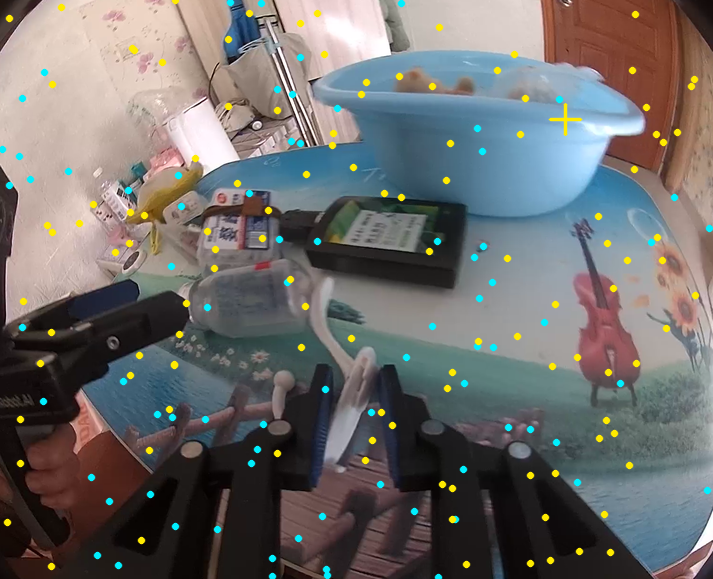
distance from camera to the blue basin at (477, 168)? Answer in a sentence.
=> The depth is 140 mm.
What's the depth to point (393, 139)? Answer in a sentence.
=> It's roughly 152 mm from the lens.
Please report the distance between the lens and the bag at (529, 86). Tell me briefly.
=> About 111 mm from the camera.
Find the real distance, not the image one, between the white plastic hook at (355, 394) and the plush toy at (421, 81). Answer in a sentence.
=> My estimate is 149 mm.
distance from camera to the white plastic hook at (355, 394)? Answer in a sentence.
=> Its depth is about 116 mm.
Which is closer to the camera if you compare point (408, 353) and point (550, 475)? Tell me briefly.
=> point (550, 475)
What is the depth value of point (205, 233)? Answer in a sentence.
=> Its depth is about 166 mm.
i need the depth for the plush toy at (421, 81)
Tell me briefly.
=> Around 111 mm.
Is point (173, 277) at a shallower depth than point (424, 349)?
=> nope
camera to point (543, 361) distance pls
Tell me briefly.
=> Depth: 116 mm.
